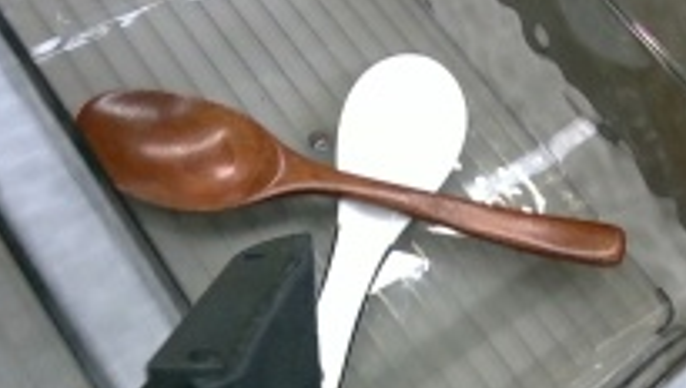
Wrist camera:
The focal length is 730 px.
1. depth from camera for the spot at pixel (593,292)
Answer in meters.
0.25
2. Would you say the brown wooden spoon located at (296,168) sits under 0.19 meters away from the camera? (Y/N)
N.
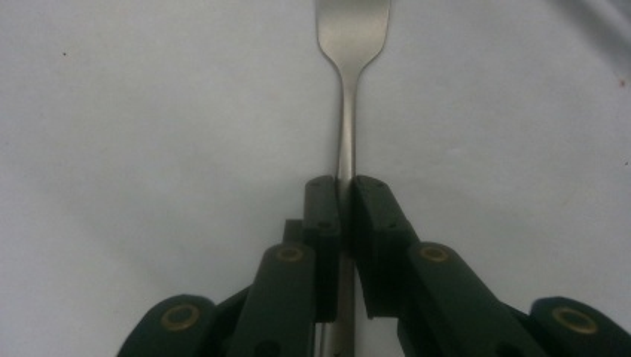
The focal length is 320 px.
3. depth from camera for the fork located at (350,45)
Answer in meters.
0.11
4. Would you say the spot at pixel (296,213) sits under 0.07 meters away from the camera? (Y/N)
N.
